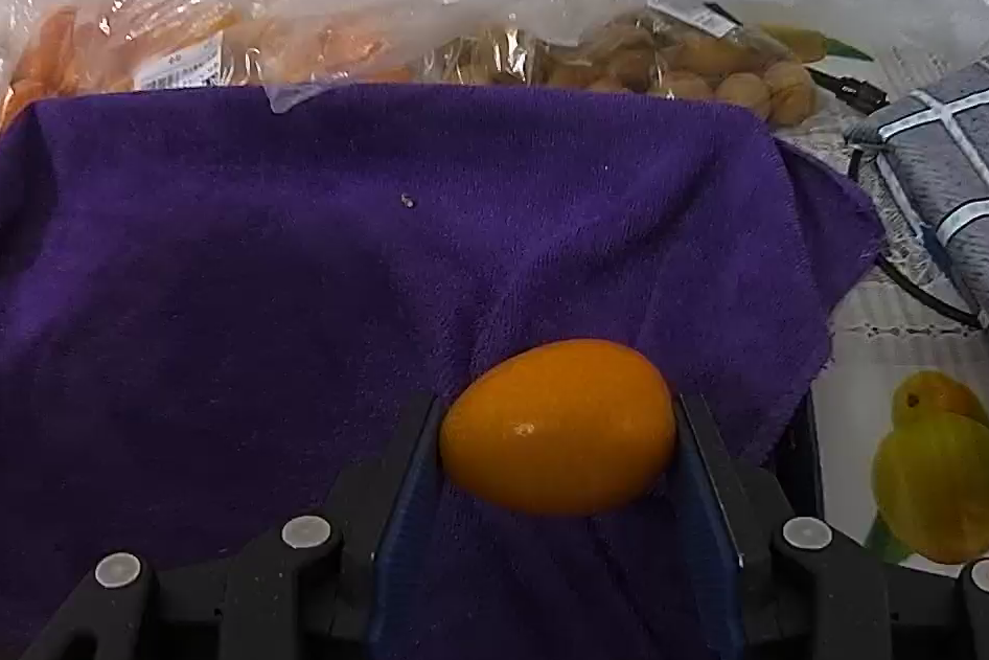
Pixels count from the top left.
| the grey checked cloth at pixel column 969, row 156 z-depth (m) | 0.190 |
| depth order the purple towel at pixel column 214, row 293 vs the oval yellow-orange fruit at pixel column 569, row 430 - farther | purple towel |
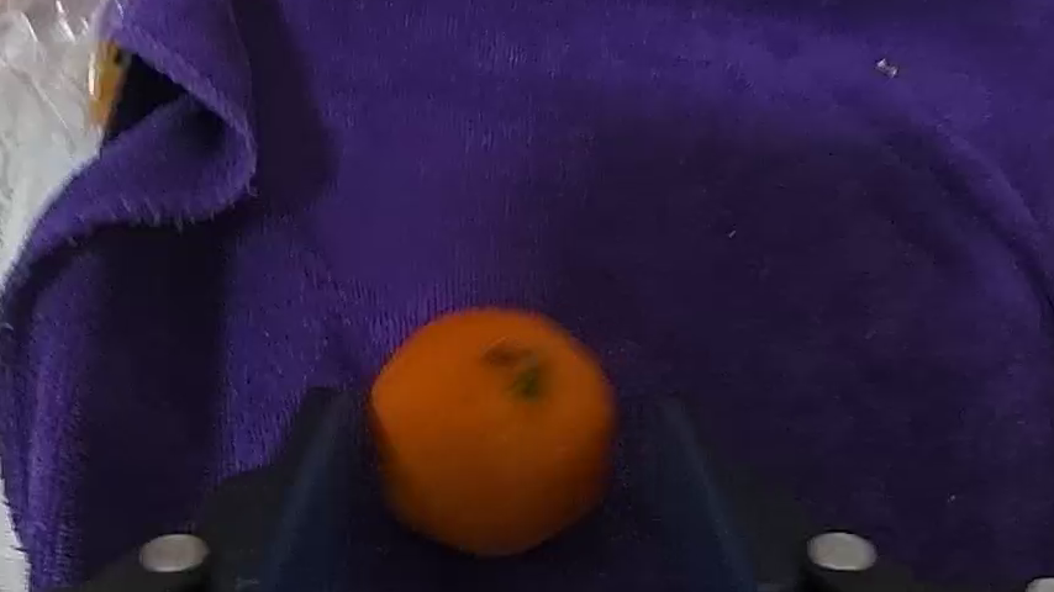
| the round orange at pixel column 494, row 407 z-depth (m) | 0.114 |
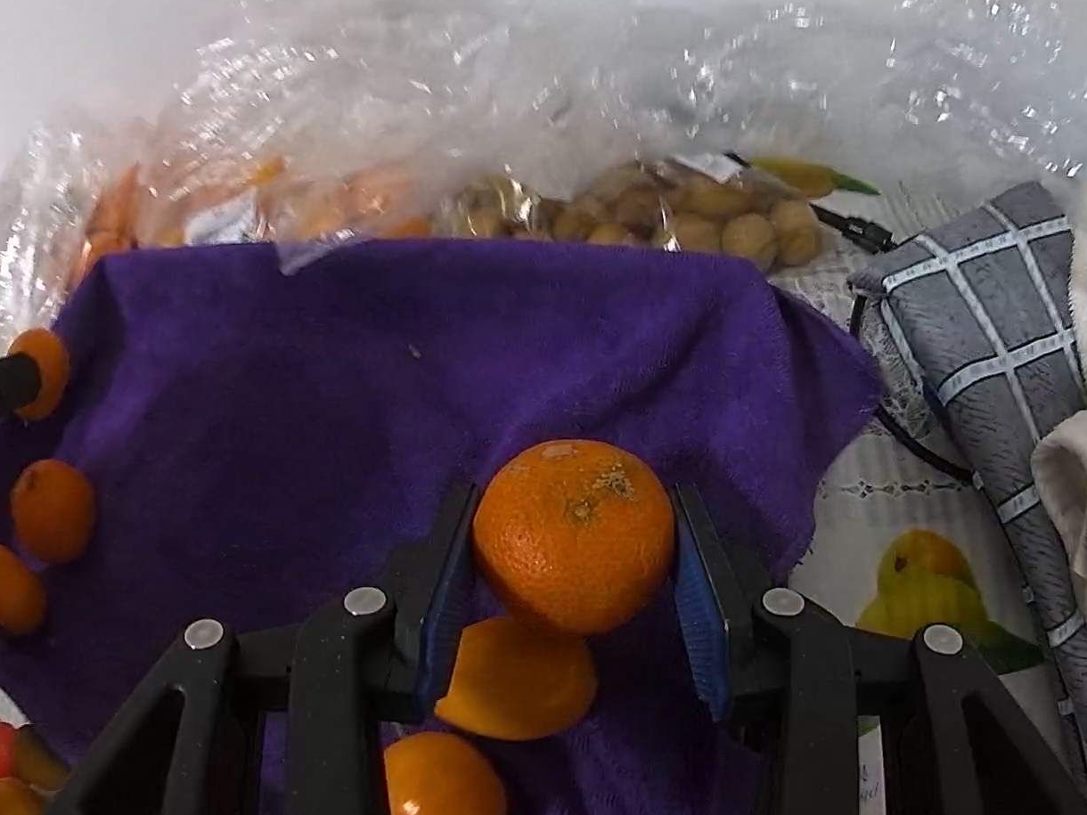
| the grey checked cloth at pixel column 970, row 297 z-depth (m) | 0.152 |
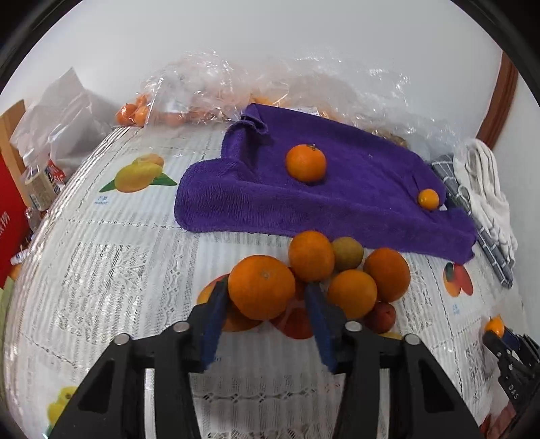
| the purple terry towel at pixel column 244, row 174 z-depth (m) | 0.148 |
